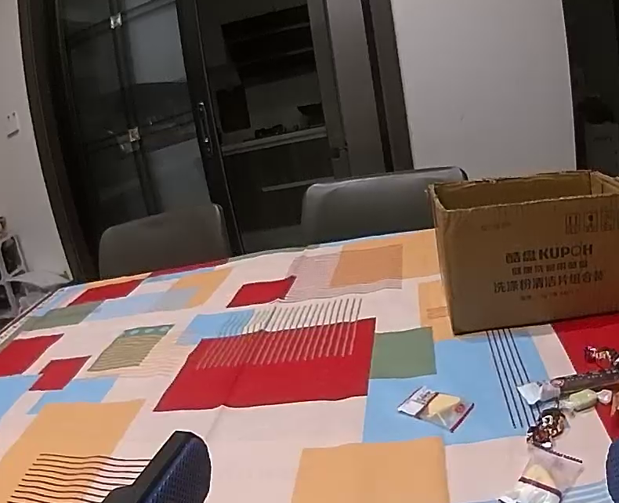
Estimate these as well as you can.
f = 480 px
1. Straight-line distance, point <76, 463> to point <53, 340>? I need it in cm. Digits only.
44.6
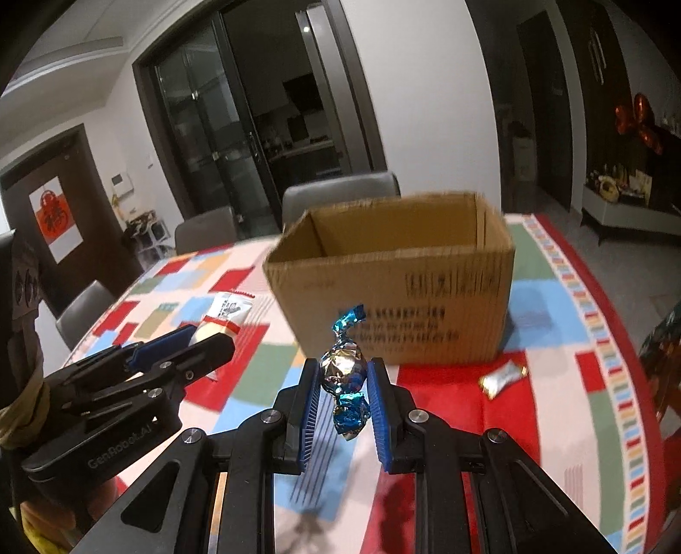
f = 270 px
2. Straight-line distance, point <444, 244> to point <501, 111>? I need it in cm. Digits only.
353.6
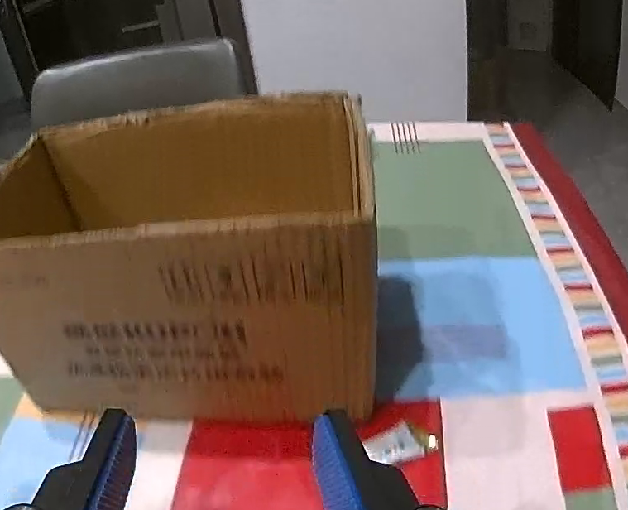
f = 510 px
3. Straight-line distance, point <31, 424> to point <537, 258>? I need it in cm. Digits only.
41.9
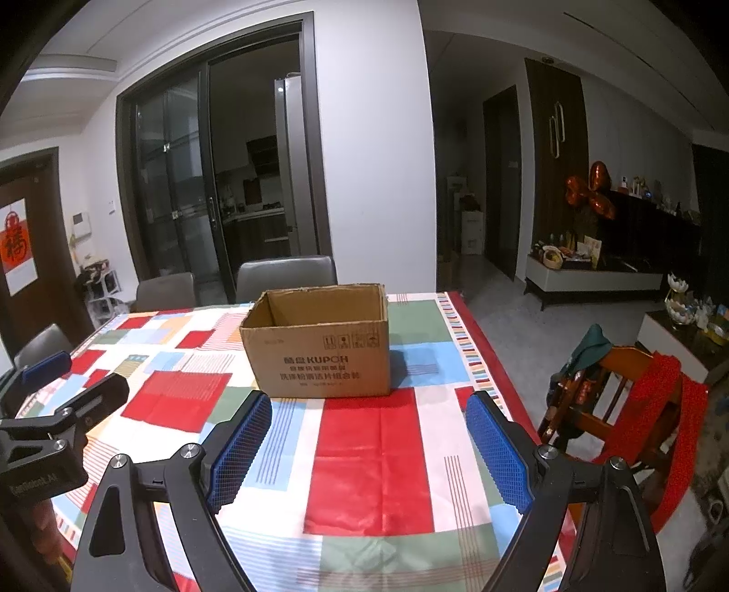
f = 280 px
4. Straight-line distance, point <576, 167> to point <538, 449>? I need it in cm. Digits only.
288.1
